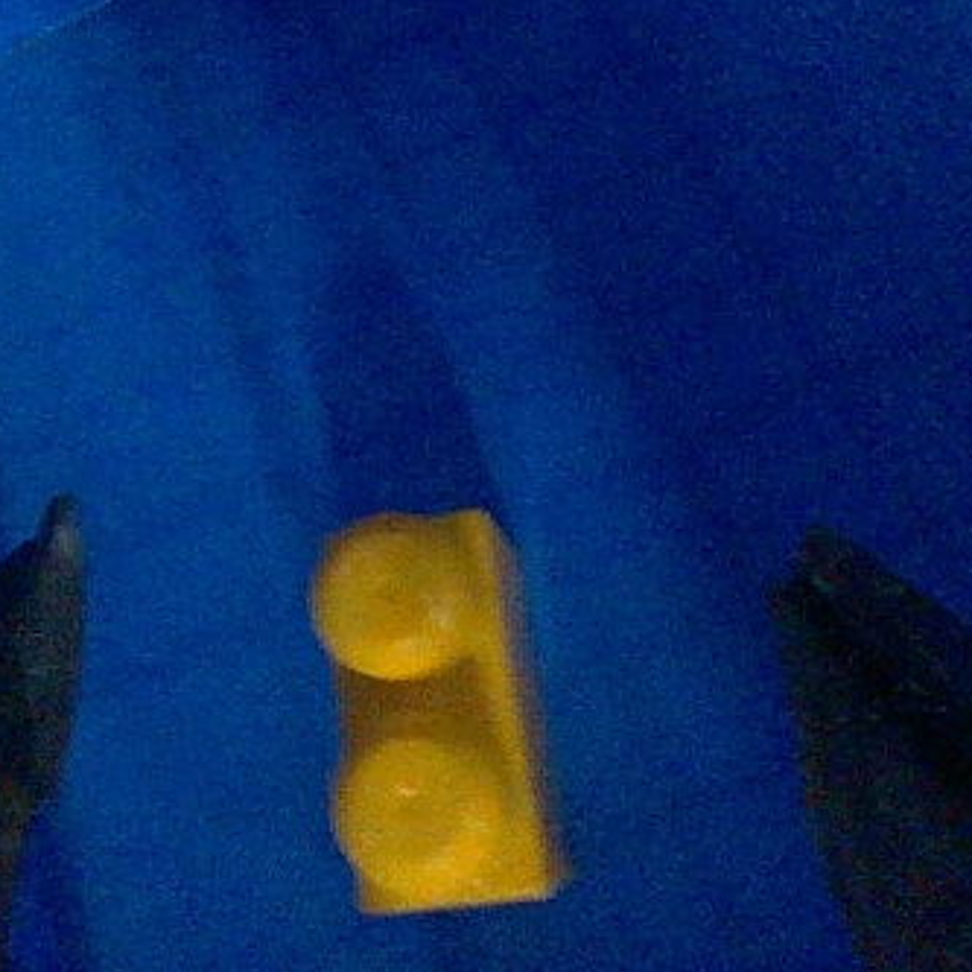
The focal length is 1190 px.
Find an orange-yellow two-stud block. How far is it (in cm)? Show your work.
Position in the image: (433, 710)
Edge pixels: (395, 514), (460, 909)
Span in pixels = sqrt((460 - 395)^2 + (909 - 514)^2) = 400 px
Actual span: about 6.5 cm
Depth = focal length * actual span / span in pixels = 1190 * 6.5 / 400 = 19.3 cm
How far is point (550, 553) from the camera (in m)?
0.243
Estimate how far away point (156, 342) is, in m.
0.295
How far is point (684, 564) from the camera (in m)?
0.235
